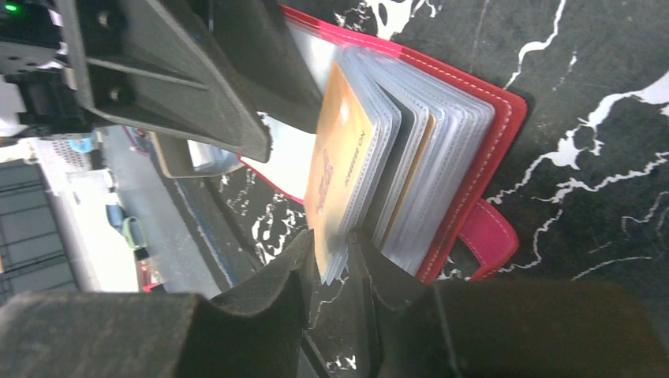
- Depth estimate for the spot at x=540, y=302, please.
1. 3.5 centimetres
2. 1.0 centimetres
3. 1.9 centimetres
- 1.
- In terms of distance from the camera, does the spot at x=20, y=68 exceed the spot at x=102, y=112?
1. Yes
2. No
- 1.
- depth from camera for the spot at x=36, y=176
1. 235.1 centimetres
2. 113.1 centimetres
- 1.
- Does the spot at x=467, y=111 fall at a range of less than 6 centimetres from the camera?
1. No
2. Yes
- 1.
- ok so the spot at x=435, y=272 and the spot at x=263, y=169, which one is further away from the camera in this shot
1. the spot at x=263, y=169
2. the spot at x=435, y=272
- 1.
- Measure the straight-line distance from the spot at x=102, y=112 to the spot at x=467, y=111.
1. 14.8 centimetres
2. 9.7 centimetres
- 1.
